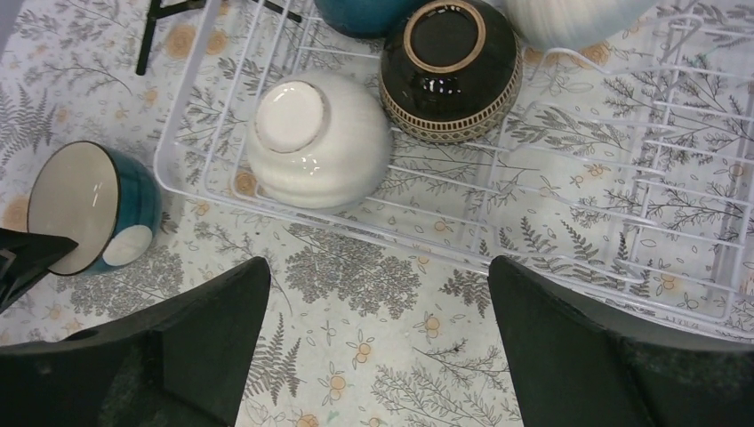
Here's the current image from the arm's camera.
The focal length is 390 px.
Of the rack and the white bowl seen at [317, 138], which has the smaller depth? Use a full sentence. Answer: In this photo, of the rack and the white bowl seen at [317, 138], the one closer to the camera is the white bowl.
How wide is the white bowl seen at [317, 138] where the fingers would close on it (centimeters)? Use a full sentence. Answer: To grasp the white bowl seen at [317, 138], the gripper must open about 10.5 centimeters.
